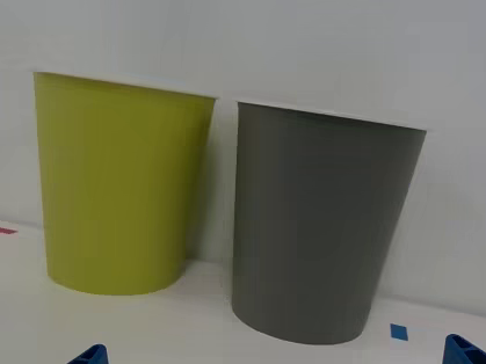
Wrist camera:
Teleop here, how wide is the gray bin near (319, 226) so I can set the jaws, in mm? I'd put it at 164 millimetres.
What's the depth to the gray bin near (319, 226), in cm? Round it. 42 centimetres.
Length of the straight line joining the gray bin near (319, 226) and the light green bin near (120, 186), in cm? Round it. Roughly 21 centimetres in a straight line.
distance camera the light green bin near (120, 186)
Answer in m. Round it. Approximately 0.46 metres.
